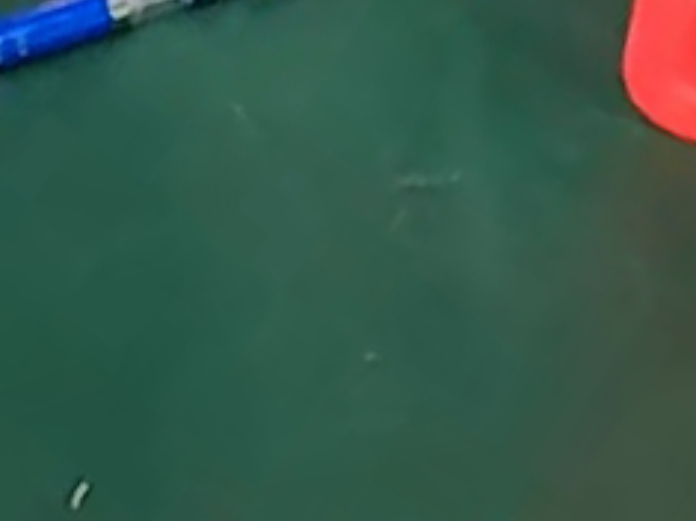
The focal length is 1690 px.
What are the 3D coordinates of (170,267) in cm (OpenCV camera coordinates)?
(-4.3, 0.2, 40.5)

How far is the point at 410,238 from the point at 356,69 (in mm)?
65

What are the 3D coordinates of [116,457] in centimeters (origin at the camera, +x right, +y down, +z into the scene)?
(-5.0, 4.3, 36.6)

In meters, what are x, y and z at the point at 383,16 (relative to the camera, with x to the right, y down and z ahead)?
(0.010, -0.068, 0.468)

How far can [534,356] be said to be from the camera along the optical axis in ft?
1.259

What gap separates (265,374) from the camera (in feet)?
1.244

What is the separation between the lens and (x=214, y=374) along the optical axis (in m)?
0.381

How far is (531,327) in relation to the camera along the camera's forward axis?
389 mm

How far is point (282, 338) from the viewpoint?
387mm

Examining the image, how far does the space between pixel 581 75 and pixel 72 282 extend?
147 millimetres

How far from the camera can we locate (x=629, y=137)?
0.432m

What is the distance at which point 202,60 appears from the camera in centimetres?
45.3

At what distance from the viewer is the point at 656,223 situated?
41.2cm

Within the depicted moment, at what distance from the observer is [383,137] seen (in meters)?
0.433

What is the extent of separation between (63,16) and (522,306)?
150 mm

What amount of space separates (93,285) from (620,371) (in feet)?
0.404

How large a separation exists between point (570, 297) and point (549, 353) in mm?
18

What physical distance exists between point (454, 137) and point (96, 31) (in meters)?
0.102
